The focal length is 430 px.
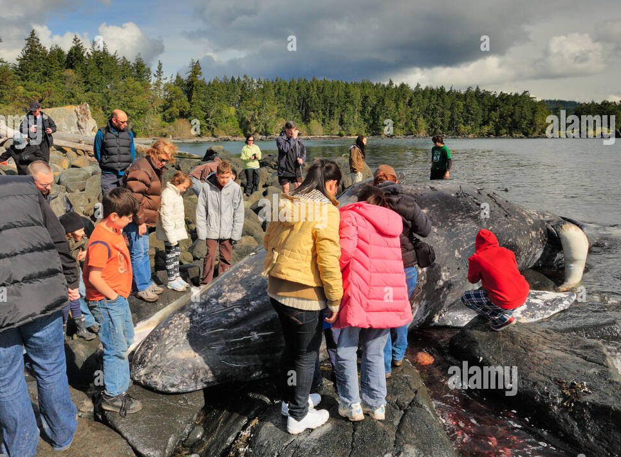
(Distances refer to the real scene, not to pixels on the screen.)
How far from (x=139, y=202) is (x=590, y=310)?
299 inches

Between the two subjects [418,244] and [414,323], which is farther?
[414,323]

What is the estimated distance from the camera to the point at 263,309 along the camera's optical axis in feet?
16.2

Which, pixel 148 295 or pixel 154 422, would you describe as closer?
pixel 154 422

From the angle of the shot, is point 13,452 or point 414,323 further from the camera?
point 414,323

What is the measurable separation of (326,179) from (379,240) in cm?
74

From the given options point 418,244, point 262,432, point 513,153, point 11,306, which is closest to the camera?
point 11,306

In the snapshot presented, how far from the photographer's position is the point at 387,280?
392cm

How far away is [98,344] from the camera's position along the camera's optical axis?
5.47 meters

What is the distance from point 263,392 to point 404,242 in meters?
2.24

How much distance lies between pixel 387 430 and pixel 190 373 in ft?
6.99

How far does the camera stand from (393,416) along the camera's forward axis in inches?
158

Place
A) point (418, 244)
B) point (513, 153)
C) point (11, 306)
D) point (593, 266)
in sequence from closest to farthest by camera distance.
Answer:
point (11, 306) → point (418, 244) → point (593, 266) → point (513, 153)

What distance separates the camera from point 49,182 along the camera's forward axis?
15.9 ft

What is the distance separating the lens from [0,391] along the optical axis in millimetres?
3100

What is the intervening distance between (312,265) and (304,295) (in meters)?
0.26

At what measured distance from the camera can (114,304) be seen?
4073 millimetres

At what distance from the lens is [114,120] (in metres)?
7.21

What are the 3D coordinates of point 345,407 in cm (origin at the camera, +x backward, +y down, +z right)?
(-394, 164, 32)

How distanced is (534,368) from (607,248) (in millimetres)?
8798

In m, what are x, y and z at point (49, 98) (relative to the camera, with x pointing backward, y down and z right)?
(-65.89, -19.97, -40.33)

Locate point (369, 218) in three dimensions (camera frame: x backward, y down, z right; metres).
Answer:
(-3.91, -0.09, 0.53)

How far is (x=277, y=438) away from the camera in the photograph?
3.77 m
